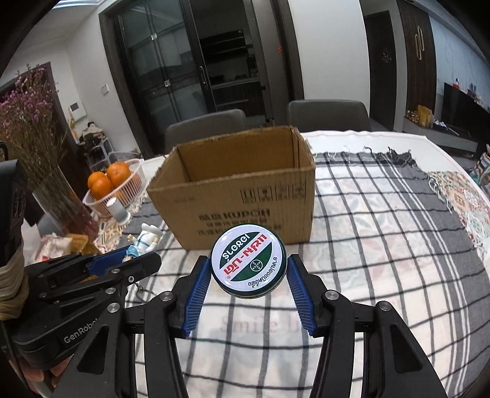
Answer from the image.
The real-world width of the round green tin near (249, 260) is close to 0.05 m.
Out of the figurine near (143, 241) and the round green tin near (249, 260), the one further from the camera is the figurine.
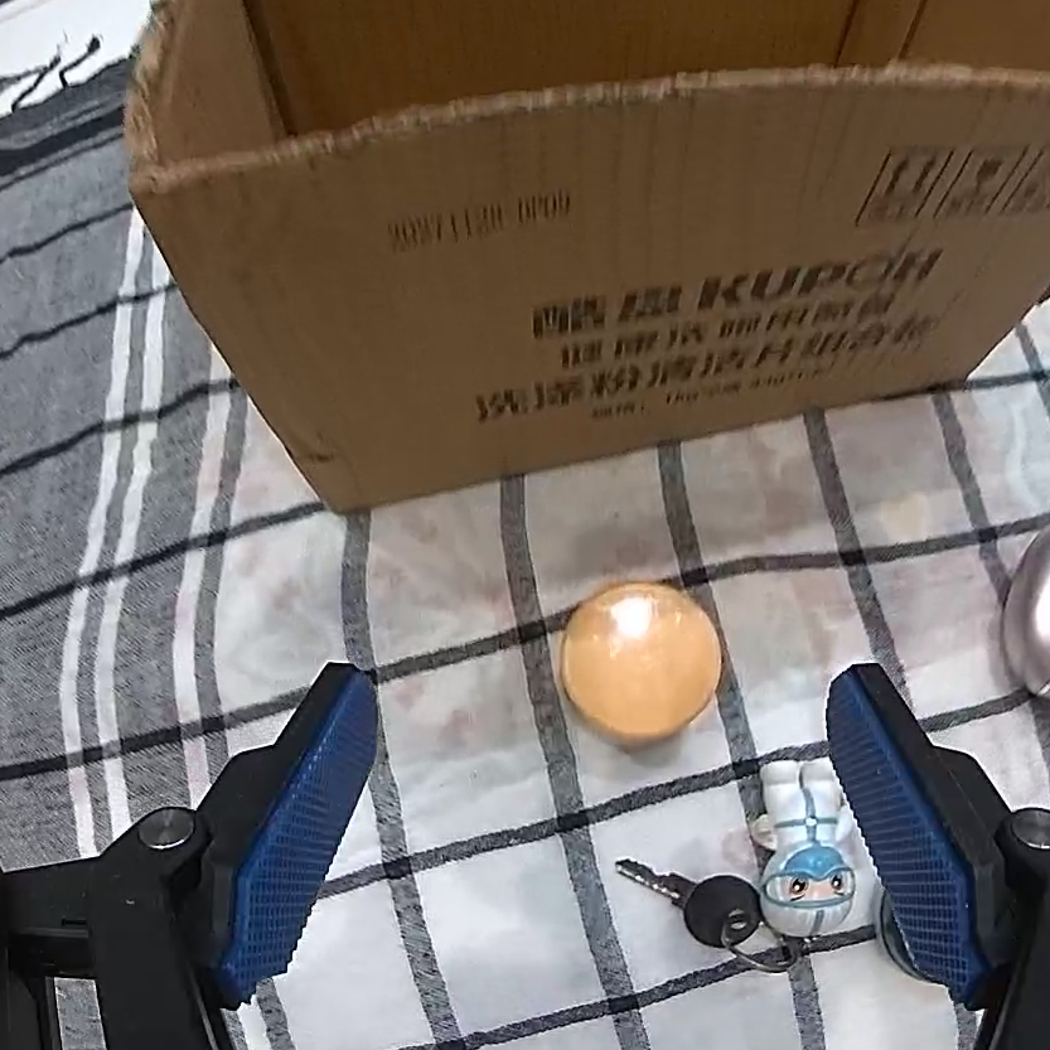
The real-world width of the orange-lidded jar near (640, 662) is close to 0.04 m.
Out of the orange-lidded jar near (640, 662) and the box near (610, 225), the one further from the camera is the orange-lidded jar.
